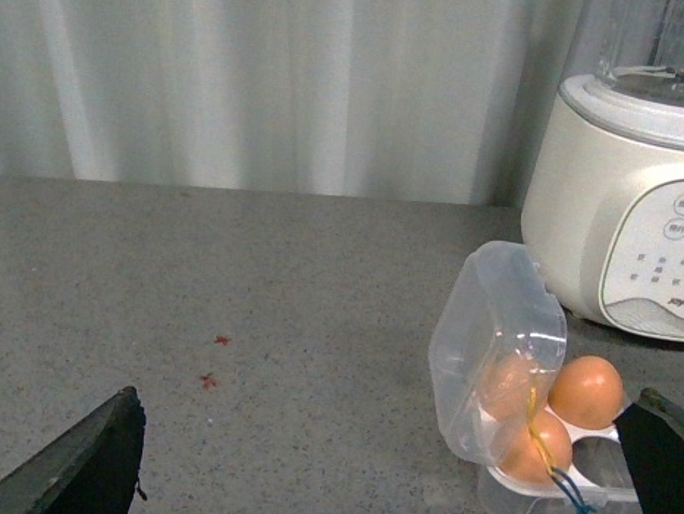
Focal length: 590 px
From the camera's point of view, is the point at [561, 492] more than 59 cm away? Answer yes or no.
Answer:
no
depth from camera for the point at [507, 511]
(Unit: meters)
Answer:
I'd say 0.324 m.
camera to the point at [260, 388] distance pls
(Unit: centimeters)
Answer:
Around 41.2 cm.
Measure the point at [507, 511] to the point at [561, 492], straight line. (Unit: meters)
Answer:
~0.035 m
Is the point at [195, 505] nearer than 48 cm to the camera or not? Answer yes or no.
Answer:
yes
